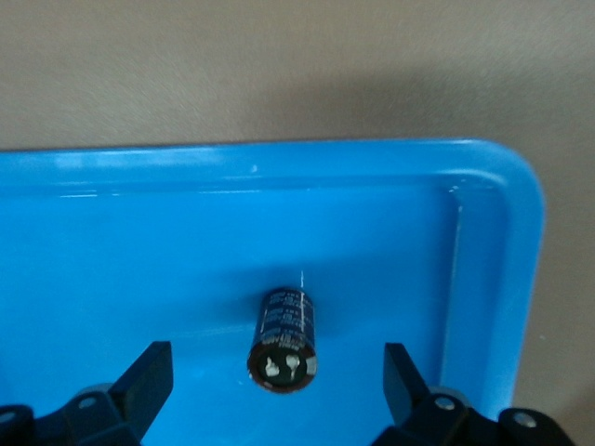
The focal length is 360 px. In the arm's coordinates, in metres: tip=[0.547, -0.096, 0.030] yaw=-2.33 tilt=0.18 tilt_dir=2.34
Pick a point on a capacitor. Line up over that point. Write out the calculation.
Capacitor: pixel (284, 327)
Where the gripper would land: (277, 363)
Offset right in the picture: about 0.003 m
Offset up in the picture: about 0.020 m
Picture right, in the arm's axes = (cos(yaw), sin(yaw)) = (cos(-2.33), sin(-2.33)) = (-0.688, -0.725)
Picture up, in the arm's axes = (-sin(yaw), cos(yaw)) = (0.725, -0.688)
Move = offset right * picture right + offset up * picture up = 0.003 * (-0.688, -0.725) + 0.020 * (0.725, -0.688) = (0.012, -0.016) m
New position = tip + move = (0.547, -0.096) + (0.012, -0.016) = (0.559, -0.112) m
Length of the move = sqrt(0.012^2 + (-0.016)^2) = 0.02000 m
Lined up before the move (within 0.02 m)? 0.02000 >= 0.02, so no
